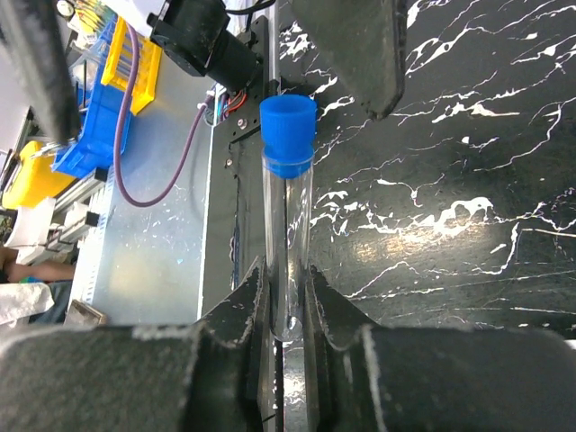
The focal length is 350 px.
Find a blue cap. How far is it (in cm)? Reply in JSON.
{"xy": [286, 114], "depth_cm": 7.4}
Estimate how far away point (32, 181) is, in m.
1.490
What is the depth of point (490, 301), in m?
0.237
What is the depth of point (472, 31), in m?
0.301
